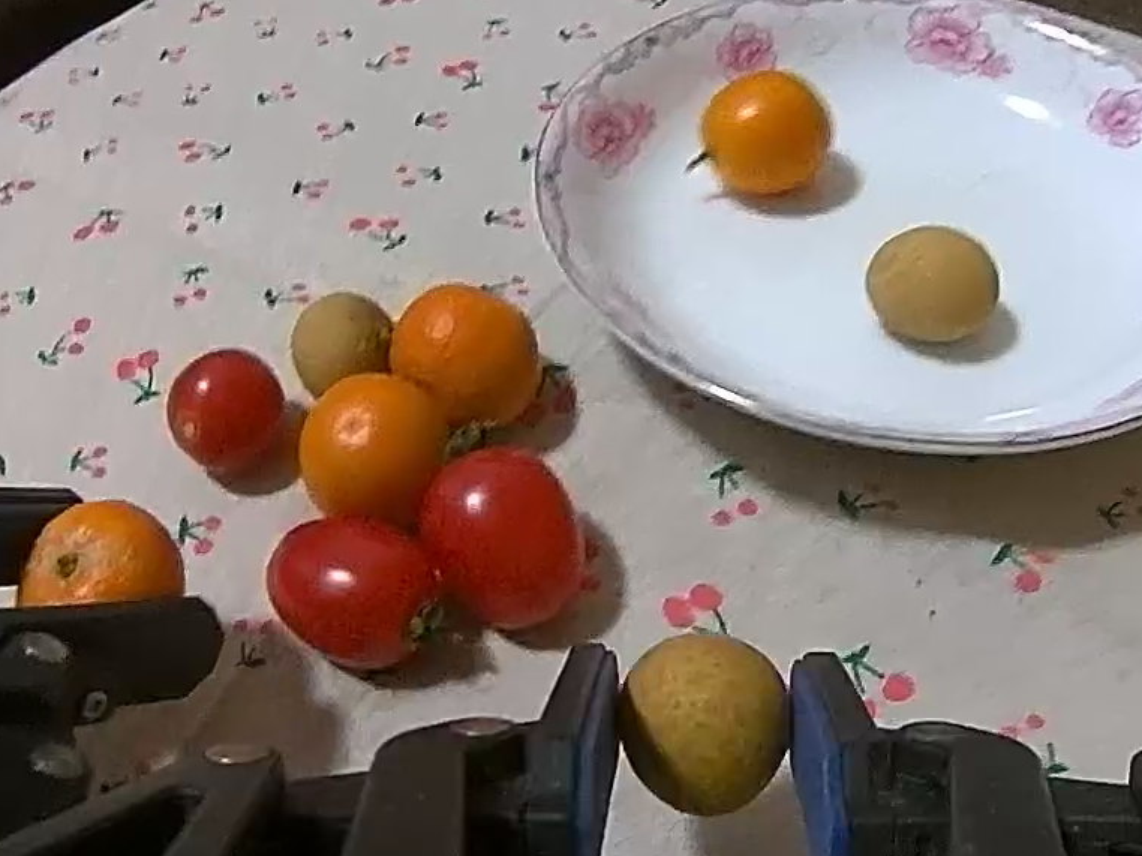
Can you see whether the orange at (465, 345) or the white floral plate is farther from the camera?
white floral plate
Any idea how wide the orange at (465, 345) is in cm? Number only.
3.4
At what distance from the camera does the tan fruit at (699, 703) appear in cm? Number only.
13.5
